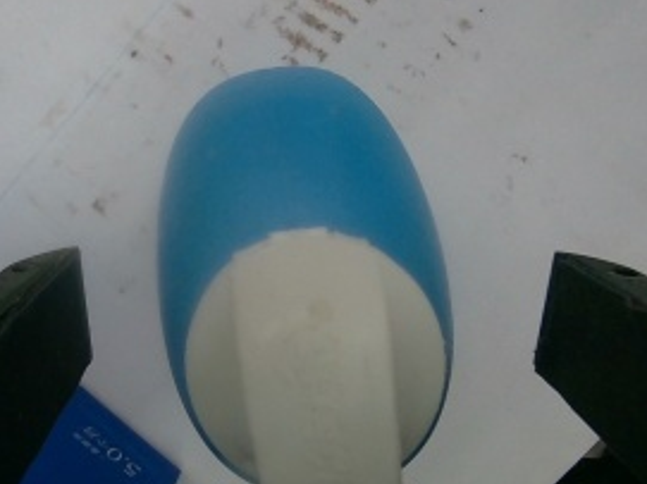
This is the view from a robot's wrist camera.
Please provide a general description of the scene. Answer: A rounded blue object with a whitish end and a pale, straight-sided bar lies between two dark gripper jaws. The surface beneath is pale and marked with brownish stains. Part of a flat blue item with white printing is visible at the lower left.
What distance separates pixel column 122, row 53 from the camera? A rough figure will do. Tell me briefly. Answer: 24 centimeters or so.
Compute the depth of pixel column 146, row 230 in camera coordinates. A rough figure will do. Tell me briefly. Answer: Around 24 centimeters.
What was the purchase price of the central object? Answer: The purchase price cannot be determined from this photograph.
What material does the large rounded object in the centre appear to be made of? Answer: It appears to be made of smooth plastic.
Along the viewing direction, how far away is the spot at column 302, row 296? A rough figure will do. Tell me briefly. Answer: I'd estimate 6 centimeters.
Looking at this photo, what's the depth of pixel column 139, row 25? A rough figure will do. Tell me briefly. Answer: 24 centimeters, roughly.
